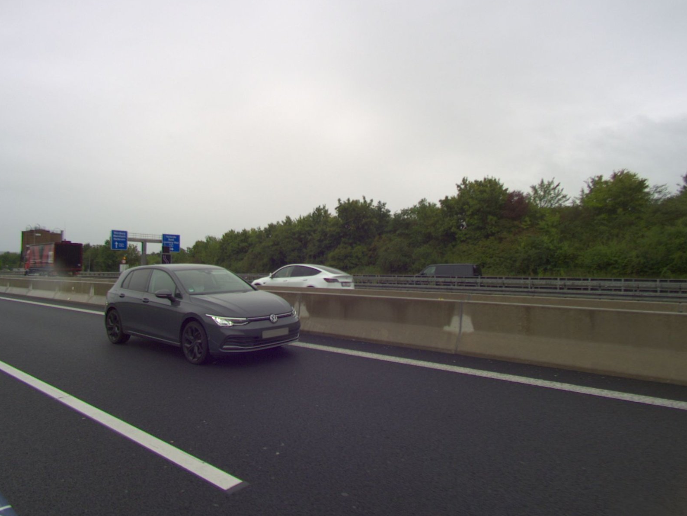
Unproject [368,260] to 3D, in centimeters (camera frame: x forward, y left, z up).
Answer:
(6215, -347, -31)

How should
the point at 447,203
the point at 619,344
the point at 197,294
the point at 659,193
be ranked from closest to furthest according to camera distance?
the point at 619,344
the point at 197,294
the point at 659,193
the point at 447,203

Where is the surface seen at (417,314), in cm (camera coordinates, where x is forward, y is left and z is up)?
(749, -126, -93)

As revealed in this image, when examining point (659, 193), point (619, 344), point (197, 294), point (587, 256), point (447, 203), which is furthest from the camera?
point (447, 203)

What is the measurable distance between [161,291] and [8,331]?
4.31 meters

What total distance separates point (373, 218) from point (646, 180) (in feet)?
106

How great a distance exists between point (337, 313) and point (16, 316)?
1045 cm

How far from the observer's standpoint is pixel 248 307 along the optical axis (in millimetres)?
7479

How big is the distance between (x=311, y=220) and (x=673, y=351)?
72387 mm

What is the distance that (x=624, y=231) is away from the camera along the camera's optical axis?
1693 inches

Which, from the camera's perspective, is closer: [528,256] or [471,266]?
[528,256]

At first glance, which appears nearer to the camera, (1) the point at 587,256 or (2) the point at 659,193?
(1) the point at 587,256

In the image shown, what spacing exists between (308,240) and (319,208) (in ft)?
21.7

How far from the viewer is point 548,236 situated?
45154mm

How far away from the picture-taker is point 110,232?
248 ft

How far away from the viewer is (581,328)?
605 centimetres

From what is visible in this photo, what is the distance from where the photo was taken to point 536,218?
162 feet

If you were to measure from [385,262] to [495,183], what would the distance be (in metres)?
16.3

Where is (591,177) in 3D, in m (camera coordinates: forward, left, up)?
(51.98, -28.34, 8.96)

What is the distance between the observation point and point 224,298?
7399mm

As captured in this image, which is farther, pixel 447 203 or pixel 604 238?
pixel 447 203

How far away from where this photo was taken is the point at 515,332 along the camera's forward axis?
21.3 ft

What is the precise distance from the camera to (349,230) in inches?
2577
